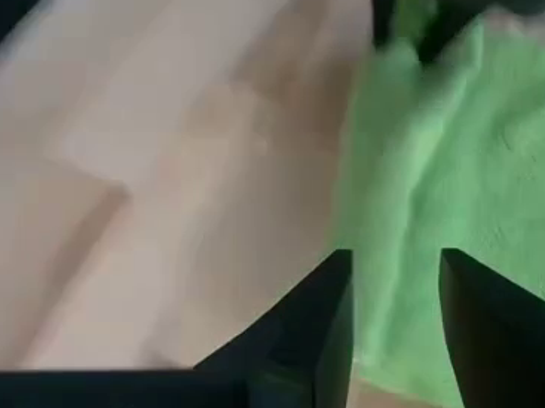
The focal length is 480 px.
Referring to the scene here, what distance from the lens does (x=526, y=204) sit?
0.216 metres

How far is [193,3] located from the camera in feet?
0.878

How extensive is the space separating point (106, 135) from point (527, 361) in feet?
0.715

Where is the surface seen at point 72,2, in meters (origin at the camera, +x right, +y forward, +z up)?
(-0.104, 0.270, 0.107)

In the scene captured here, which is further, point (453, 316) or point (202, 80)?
point (202, 80)

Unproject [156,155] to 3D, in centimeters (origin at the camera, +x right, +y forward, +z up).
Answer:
(-5.2, 23.5, 2.3)

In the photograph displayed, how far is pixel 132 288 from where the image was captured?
213mm

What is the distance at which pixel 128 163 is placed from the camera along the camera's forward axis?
234 mm

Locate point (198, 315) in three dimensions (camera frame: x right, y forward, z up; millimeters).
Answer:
(-29, 207, -46)

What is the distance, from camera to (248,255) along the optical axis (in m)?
0.215

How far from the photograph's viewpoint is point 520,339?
2.41 inches

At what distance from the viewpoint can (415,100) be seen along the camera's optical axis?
0.745ft

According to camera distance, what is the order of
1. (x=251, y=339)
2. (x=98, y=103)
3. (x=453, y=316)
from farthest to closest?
(x=98, y=103), (x=453, y=316), (x=251, y=339)

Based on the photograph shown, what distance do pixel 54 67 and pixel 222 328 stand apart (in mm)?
155

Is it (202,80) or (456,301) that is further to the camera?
(202,80)

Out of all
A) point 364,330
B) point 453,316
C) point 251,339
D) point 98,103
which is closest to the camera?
point 251,339

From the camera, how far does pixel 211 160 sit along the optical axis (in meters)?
0.233

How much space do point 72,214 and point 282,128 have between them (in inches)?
3.97

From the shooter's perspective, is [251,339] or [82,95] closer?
[251,339]

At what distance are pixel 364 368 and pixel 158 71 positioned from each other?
173 millimetres

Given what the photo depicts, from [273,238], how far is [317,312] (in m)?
0.144

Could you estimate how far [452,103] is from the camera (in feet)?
0.761

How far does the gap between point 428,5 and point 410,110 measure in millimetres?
49
